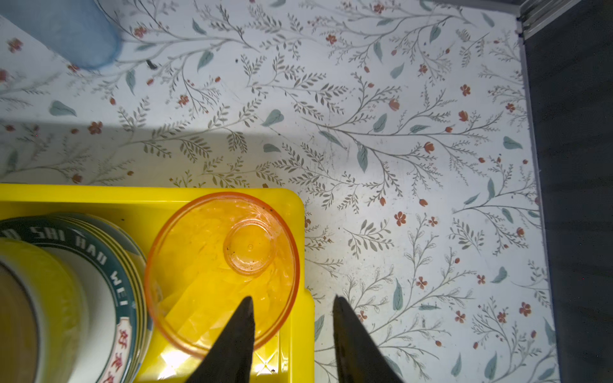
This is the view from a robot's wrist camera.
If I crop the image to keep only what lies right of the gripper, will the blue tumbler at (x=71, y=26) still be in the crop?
no
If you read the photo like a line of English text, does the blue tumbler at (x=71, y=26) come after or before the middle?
before
